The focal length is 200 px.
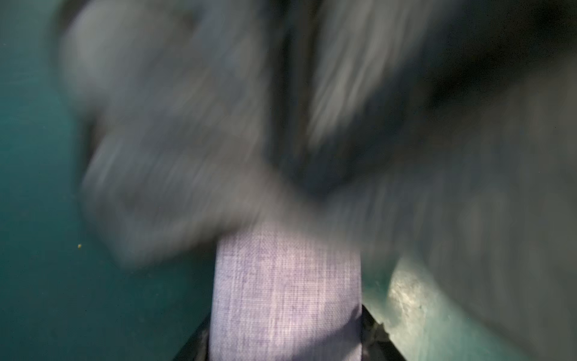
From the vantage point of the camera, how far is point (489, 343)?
10.8cm

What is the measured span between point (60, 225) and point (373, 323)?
151mm

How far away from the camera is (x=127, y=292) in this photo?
9.5 centimetres

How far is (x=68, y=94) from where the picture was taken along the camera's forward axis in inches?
4.45

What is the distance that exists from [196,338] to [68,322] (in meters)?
0.067

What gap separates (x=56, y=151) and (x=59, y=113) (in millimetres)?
21

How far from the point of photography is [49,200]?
100 millimetres

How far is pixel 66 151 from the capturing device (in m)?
0.107

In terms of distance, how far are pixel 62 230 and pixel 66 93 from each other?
7.2 cm

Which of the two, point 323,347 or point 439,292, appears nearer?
point 323,347

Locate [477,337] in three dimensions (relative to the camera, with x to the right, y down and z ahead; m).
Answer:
(0.103, 0.077, 0.108)

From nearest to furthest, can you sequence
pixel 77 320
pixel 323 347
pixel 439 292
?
pixel 323 347, pixel 77 320, pixel 439 292

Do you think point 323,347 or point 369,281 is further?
point 369,281

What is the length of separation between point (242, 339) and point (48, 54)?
0.582ft

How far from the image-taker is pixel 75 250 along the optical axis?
3.81 inches

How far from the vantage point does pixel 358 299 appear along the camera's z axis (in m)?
0.078

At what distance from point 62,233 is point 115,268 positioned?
0.031 metres

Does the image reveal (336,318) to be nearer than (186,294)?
Yes

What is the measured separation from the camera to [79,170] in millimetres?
105

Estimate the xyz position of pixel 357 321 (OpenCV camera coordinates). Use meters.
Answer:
(0.027, 0.048, 0.075)

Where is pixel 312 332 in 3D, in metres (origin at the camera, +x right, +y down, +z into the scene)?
(0.009, 0.049, 0.071)

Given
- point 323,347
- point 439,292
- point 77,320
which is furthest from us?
point 439,292

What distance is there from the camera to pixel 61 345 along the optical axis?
3.45 inches
